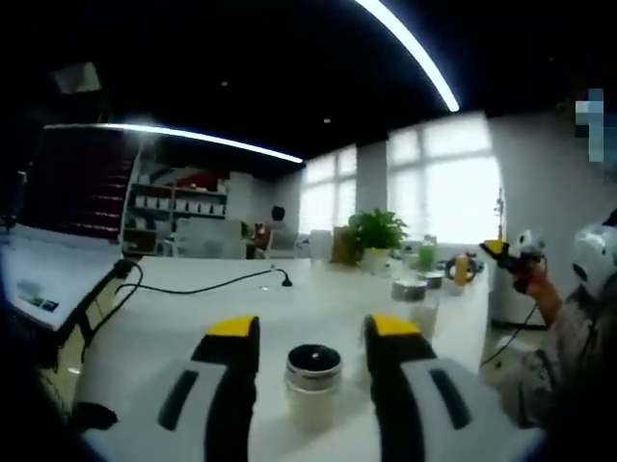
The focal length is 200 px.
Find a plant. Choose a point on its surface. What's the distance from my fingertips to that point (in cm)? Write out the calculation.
Where the fingertips would meet: pixel (310, 305), depth ≈ 12.4 cm
Plant: pixel (378, 230), depth ≈ 110.6 cm
Forward = object depth - fingertip depth = 110.6 - 12.4 = 98.2 cm
Right of the fingertips ≈ 36.9 cm
Down from the fingertips ≈ -3.4 cm
Straight-line distance = sqrt(forward^2 + right^2 + down^2) = sqrt(98.2^2 + 36.9^2 + (-3.4)^2) = 105.0 cm
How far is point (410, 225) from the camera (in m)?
2.61
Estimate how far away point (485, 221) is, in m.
1.72
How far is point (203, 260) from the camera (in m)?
0.95
